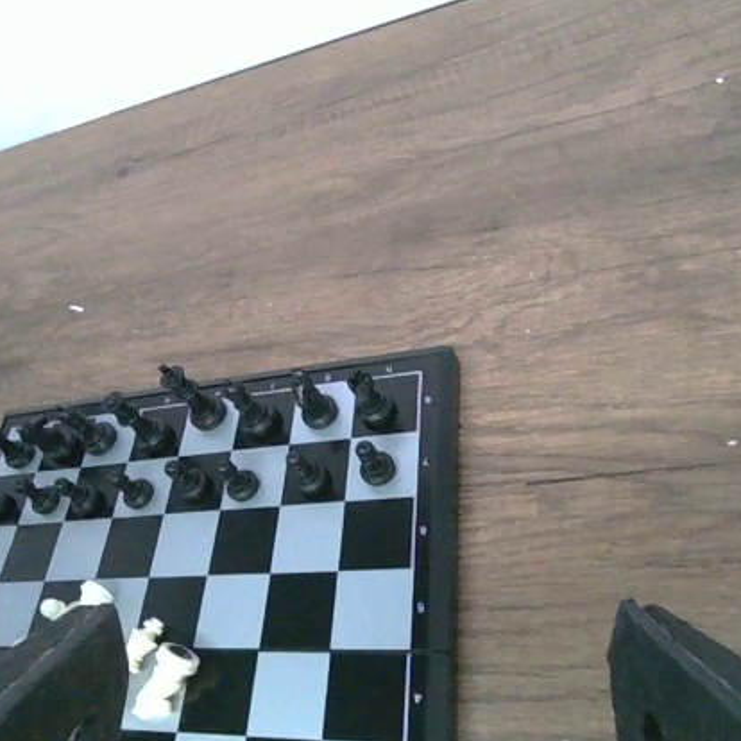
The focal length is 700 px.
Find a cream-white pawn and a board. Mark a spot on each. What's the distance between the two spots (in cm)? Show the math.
Cream-white pawn: pixel (176, 663), depth ≈ 27.9 cm
Board: pixel (312, 605), depth ≈ 28.8 cm
Gap across the image ≈ 5.8 cm
Depth gap = 28.8 - 27.9 = 0.9 cm
Distance = sqrt(gap across the image^2 + depth gap^2) = sqrt(5.8^2 + 0.9^2) = 5.9 cm
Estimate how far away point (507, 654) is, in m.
0.267
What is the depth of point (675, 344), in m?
0.310
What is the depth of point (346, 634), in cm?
27.6
